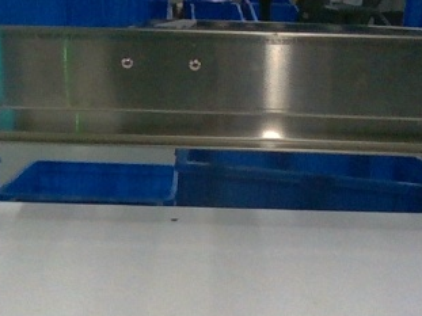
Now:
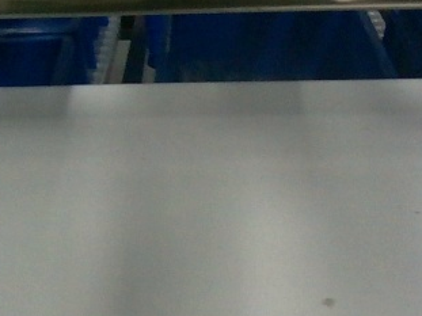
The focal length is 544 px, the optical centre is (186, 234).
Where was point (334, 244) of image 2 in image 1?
[258, 282]
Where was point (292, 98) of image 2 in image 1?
[235, 213]
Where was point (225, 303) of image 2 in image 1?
[183, 307]
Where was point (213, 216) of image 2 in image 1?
[178, 266]
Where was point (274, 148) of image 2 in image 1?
[222, 236]
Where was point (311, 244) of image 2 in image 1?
[243, 282]
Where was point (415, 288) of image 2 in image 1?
[311, 305]
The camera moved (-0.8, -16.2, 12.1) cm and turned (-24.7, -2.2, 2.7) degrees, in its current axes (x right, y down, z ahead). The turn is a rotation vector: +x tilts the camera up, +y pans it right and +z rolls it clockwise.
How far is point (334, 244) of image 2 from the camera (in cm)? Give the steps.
In image 1: (258, 282)
Lens distortion: small
Corrected for the turn = (258, 282) rotated by (24.7, 2.2, -2.7) degrees = (281, 35)
Shift in y = 35 - 244 = -209 px
Pixels from centre = 35 - 234 = -199 px
Depth = (focal length · move down - pixels from centre · move ahead) / shift = (544 · (-16.2) - (-199) · 12.1) / (-209) = (-8812.8 - (-2407.9)) / (-209) = -6404.9 / (-209) = 30.6 cm
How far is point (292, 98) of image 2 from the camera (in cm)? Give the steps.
In image 1: (235, 213)
Lens distortion: small
Corrected for the turn = (235, 213) rotated by (24.7, 2.2, -2.7) degrees = (257, -46)
Shift in y = -46 - 98 = -144 px
Pixels from centre = -46 - 234 = -280 px
Depth = (focal length · move down - pixels from centre · move ahead) / shift = (544 · (-16.2) - (-280) · 12.1) / (-144) = (-8812.8 - (-3388)) / (-144) = -5424.8 / (-144) = 37.7 cm
